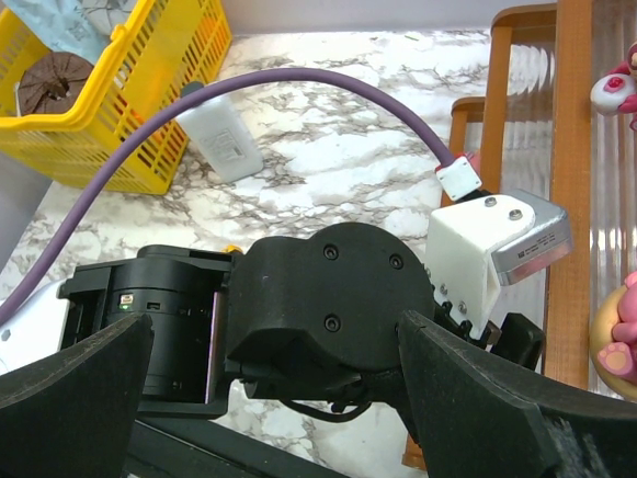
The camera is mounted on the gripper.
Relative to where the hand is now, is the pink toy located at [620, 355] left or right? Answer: right
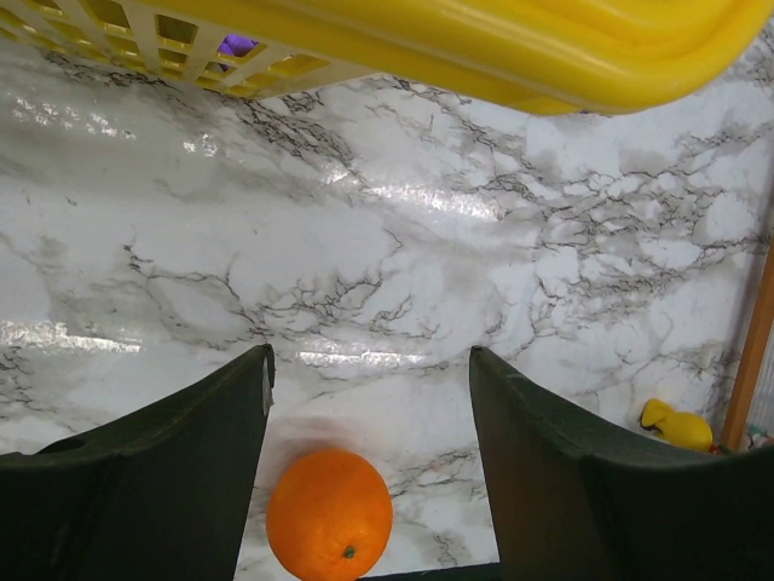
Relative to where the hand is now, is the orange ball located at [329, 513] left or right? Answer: left
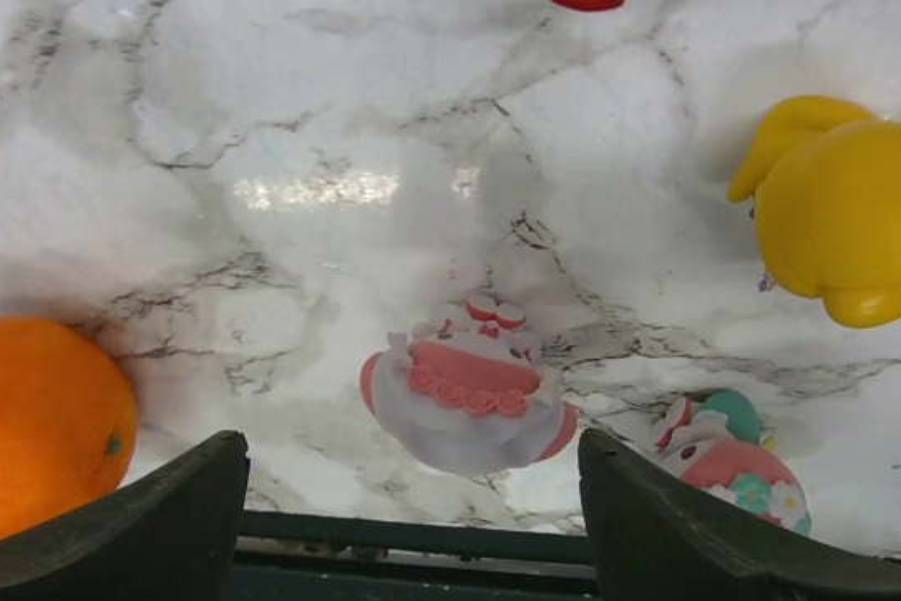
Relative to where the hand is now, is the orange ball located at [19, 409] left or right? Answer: left
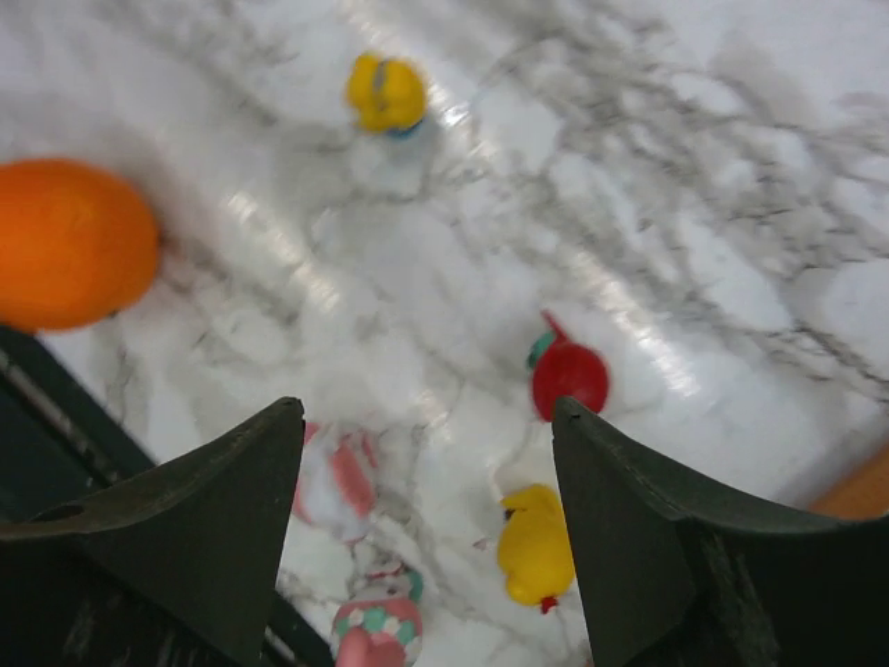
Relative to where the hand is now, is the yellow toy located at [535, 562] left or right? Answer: right
